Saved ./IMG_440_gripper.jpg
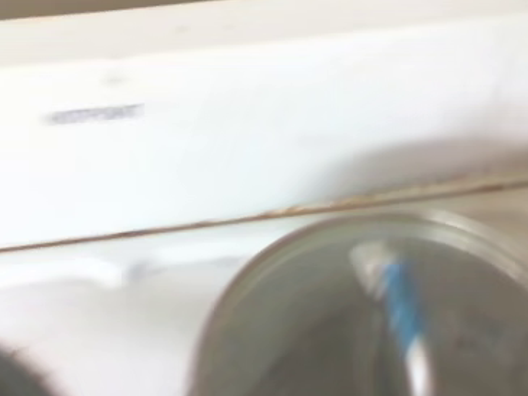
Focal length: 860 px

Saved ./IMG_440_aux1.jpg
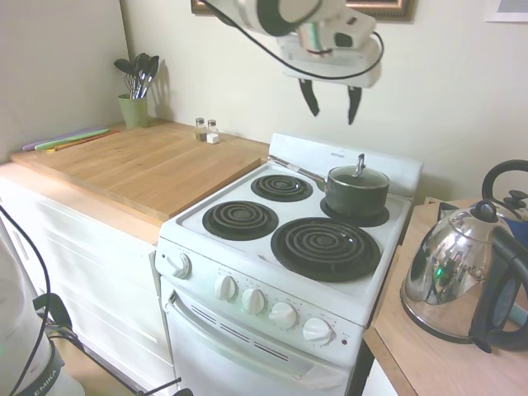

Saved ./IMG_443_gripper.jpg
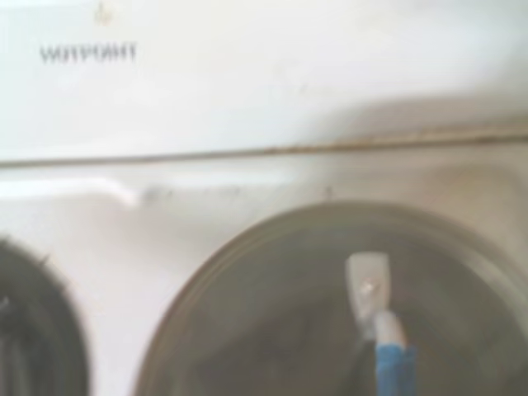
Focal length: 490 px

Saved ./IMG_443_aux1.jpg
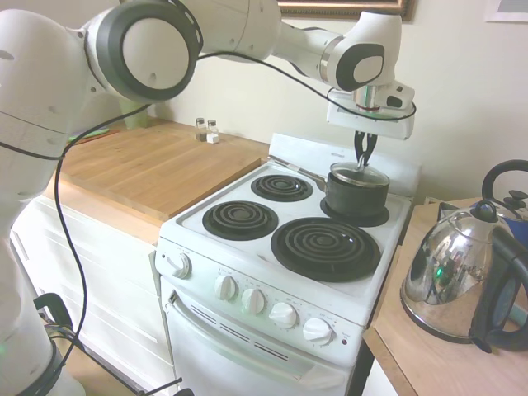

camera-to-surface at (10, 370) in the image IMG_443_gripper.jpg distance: 288 millimetres
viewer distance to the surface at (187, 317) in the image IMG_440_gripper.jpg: 474 millimetres
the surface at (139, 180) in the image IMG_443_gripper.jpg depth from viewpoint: 325 millimetres
